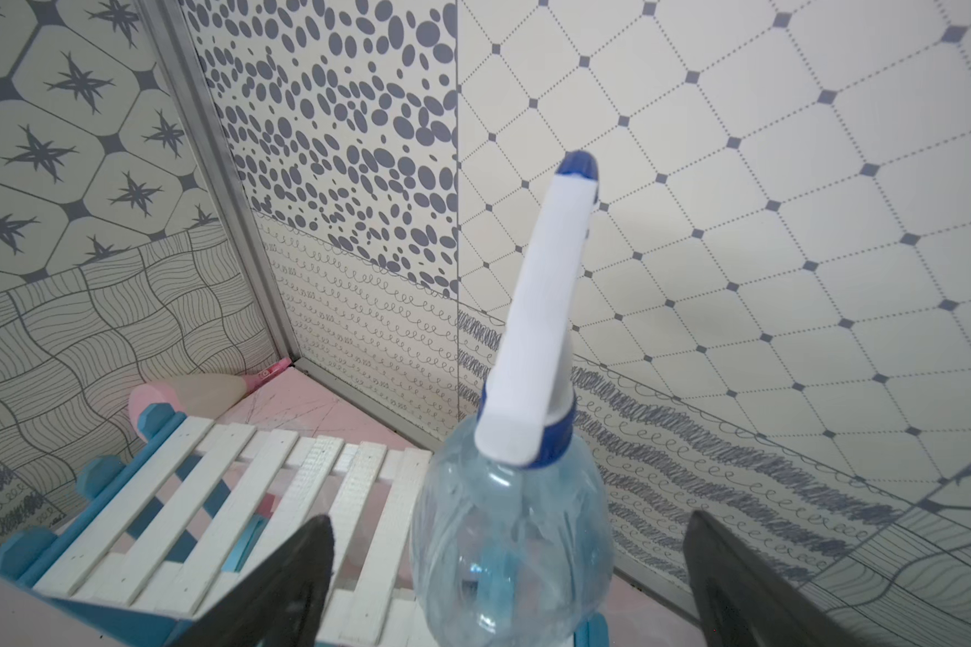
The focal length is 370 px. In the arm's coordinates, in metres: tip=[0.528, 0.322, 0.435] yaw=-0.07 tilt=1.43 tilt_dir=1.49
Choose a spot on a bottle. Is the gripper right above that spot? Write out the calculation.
Bottle: pixel (511, 534)
Going straight down, the gripper lands at: (491, 631)
Offset right in the picture: about 0.003 m
Offset up in the picture: about 0.014 m
Picture right, in the arm's axes = (cos(yaw), sin(yaw)) = (cos(-0.07), sin(-0.07)) = (0.998, -0.070)
Picture up, in the arm's axes = (-sin(yaw), cos(yaw)) = (0.070, 0.998)
Move = offset right * picture right + offset up * picture up = 0.003 * (0.998, -0.070) + 0.014 * (0.070, 0.998) = (0.004, 0.014) m
Goal = tip + move = (0.528, 0.322) + (0.004, 0.014) = (0.532, 0.336) m
Distance to move = sqrt(0.004^2 + 0.014^2) = 0.015 m
Lined up (within 0.02 m)? 0.015 < 0.02, so yes
